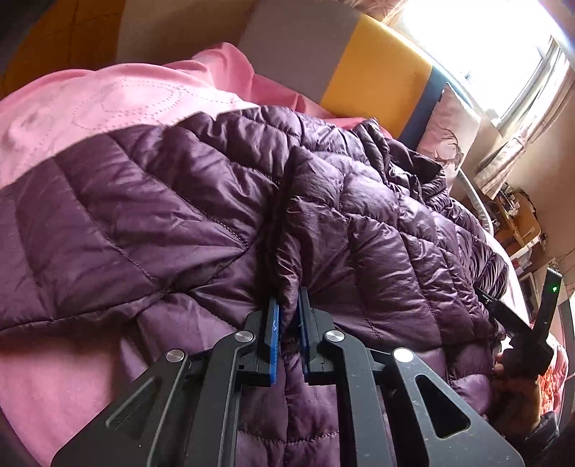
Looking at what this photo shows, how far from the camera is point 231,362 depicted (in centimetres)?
6.1

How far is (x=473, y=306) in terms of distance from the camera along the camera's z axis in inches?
5.40

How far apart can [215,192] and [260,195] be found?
0.03 meters

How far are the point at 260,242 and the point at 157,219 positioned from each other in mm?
57

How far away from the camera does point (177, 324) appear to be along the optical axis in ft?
0.27

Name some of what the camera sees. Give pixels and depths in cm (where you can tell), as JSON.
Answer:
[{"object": "purple quilted puffer jacket", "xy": [359, 222], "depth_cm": 13.1}, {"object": "pink bedspread", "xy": [90, 103]}]

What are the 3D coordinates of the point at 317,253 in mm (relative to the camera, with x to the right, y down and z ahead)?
(15, 6, 115)

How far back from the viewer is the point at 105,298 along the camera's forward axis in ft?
0.23

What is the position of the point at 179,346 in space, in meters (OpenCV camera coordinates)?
(-0.045, 0.044, 0.077)

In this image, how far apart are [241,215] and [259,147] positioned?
0.217 ft

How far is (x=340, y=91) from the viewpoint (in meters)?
0.70

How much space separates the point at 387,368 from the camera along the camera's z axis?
6.3cm

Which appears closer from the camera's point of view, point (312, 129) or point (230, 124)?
point (230, 124)

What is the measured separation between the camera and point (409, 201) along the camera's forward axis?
16.6 centimetres

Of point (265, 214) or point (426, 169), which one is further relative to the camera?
point (426, 169)

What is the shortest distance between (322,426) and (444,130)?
3.503ft

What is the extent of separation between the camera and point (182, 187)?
115 mm

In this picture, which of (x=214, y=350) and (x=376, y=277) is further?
(x=376, y=277)
